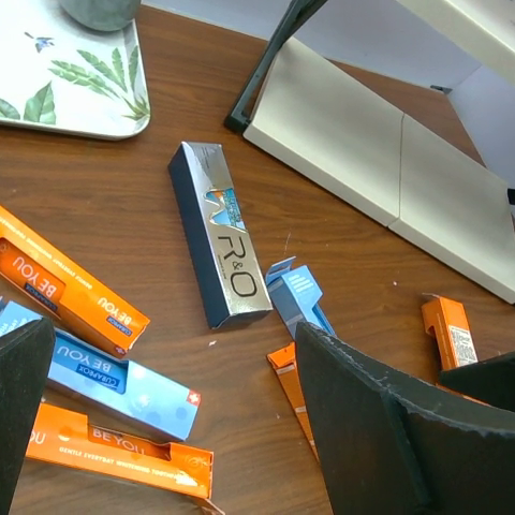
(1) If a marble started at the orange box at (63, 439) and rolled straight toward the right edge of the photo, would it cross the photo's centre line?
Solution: yes
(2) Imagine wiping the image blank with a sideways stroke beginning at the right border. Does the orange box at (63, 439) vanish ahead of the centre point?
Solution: no
